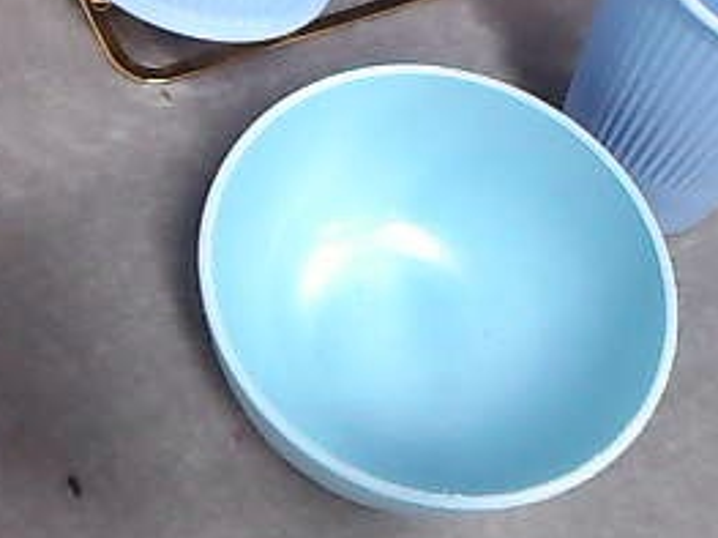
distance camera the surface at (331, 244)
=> Approximately 35.1 cm.
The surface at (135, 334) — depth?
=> 34.1 cm from the camera.
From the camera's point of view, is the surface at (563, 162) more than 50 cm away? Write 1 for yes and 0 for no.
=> 0
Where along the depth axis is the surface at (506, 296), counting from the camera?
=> The camera is 35.1 cm from the surface at (506, 296).
